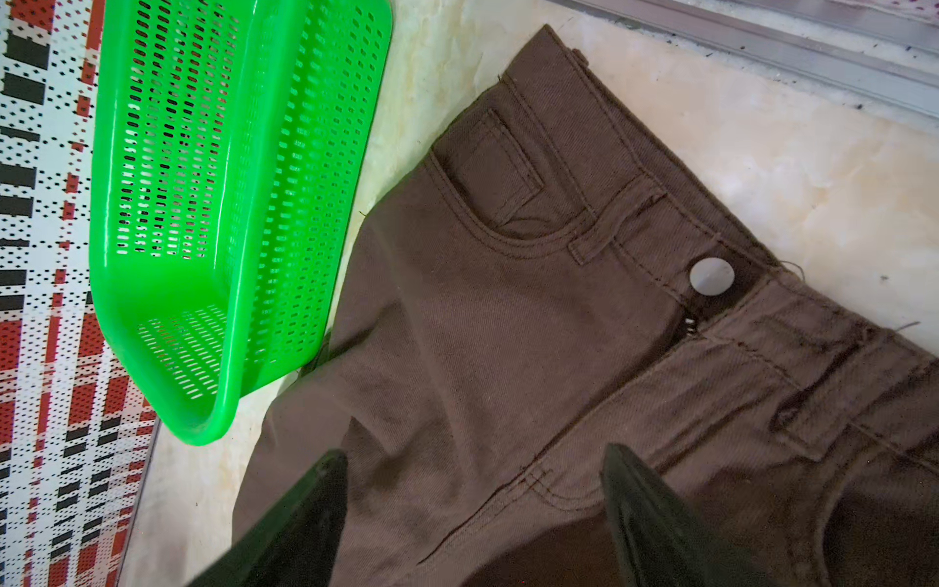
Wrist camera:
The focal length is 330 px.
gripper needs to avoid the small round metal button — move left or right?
Left

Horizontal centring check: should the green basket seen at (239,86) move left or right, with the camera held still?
Right

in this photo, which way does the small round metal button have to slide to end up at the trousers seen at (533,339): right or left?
Left

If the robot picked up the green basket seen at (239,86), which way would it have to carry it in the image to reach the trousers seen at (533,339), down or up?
Down

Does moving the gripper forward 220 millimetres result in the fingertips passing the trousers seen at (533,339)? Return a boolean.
True

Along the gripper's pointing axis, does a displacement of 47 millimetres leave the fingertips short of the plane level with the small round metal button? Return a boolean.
True

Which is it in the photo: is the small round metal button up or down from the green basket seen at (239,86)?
Down

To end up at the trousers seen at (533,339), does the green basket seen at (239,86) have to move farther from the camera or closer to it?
Closer

